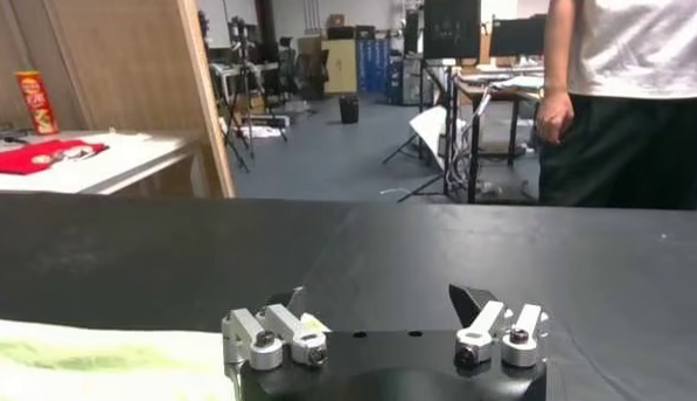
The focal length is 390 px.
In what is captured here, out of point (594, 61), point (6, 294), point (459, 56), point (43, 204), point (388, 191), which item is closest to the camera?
point (6, 294)

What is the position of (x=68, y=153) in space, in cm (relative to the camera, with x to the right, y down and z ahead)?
(-70.6, -11.7, 98.4)

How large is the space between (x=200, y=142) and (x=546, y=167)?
3.491ft

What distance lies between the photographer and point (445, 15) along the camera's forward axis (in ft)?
6.64

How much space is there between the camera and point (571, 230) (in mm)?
495

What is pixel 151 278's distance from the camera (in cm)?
46.0

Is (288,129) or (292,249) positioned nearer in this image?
(292,249)

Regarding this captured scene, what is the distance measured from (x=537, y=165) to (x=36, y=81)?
3.25 m

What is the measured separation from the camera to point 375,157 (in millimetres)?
3733

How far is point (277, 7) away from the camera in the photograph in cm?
678.3

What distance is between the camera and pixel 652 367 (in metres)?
0.29

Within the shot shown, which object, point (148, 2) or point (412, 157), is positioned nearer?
point (148, 2)

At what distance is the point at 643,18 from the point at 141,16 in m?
1.54

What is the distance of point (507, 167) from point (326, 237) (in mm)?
3021

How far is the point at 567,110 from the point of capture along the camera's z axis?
97.0 centimetres

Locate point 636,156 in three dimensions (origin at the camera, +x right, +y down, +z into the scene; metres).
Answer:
(0.713, -0.110, 0.921)

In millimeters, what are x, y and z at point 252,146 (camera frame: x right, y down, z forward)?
(-1075, -602, 4365)

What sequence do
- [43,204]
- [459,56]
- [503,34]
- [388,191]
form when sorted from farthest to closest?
[503,34], [388,191], [459,56], [43,204]

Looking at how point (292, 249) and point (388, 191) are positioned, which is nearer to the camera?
point (292, 249)

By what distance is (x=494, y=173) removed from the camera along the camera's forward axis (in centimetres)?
305.5

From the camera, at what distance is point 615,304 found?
14.16 inches

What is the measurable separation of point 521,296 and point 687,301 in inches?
6.08

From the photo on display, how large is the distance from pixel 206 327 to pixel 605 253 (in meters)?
0.45
